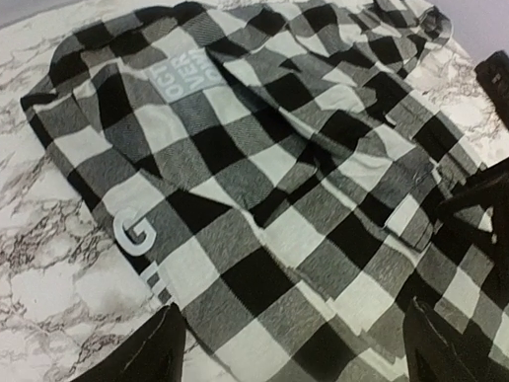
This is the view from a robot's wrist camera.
The along-axis distance from the fingertips to the cloth seen at <259, 159> works out to 7.0 inches.
The lateral offset of the cloth seen at <259, 159> from the gripper fingertips is 1.1 inches to the left.
